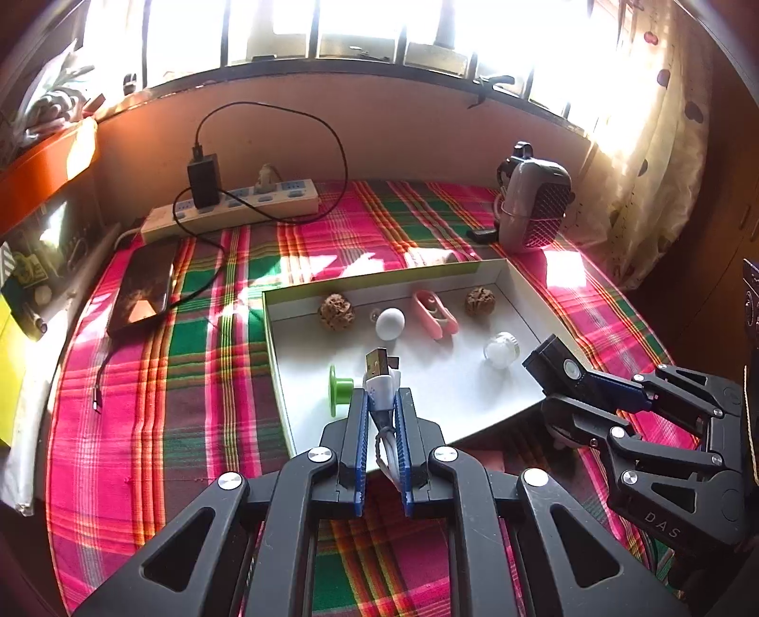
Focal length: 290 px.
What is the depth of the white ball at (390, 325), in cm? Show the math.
Real size: about 2.5 cm
Endpoints: (390, 308), (390, 340)
Size in the image = 340 - 308 = 32 px
Distance from the camera = focal length * real size / size in the image = 290 * 2.5 / 32 = 22.7 cm
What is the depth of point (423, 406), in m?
0.20
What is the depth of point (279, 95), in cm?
32.5
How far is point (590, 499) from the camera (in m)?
0.15
